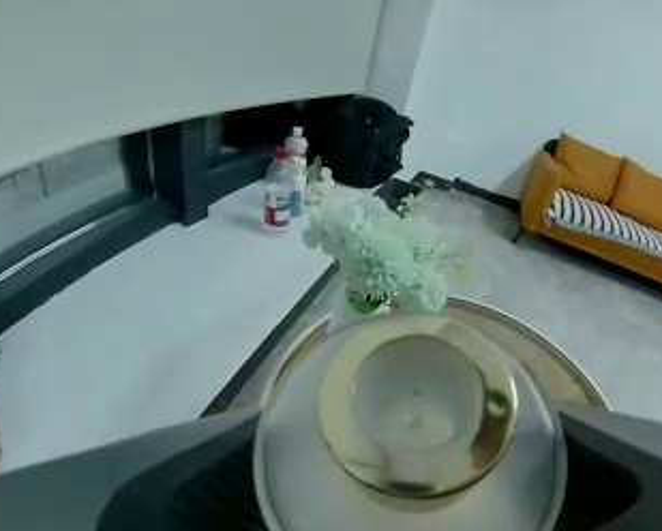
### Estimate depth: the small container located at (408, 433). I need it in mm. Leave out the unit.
74

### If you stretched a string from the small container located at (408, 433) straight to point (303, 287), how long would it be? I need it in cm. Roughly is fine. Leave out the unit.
101

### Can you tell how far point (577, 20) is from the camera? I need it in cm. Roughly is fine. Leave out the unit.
140

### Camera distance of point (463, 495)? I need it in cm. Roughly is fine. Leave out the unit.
7

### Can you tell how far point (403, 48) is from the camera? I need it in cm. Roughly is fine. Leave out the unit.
120

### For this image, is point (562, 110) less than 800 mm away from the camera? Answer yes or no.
No

